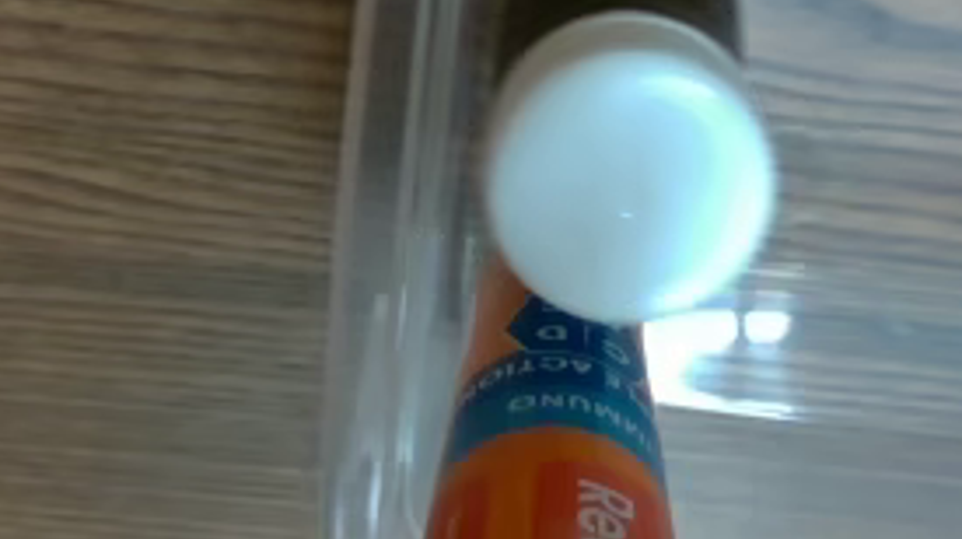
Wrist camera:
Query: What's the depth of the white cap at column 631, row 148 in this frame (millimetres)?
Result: 110 millimetres
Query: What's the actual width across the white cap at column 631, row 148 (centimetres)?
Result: 2.8 centimetres
